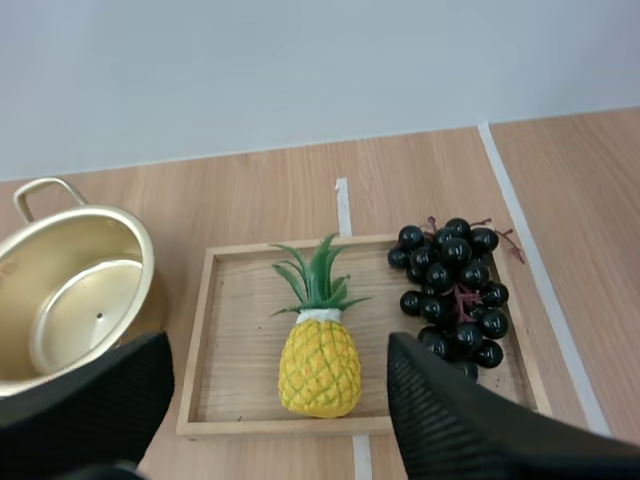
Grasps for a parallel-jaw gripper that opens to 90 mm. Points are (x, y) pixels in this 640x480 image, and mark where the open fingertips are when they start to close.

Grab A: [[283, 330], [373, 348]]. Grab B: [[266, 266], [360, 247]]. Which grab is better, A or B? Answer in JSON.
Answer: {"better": "A", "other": "off_balance"}

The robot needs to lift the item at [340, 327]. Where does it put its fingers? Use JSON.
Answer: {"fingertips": [[276, 334], [365, 323]]}

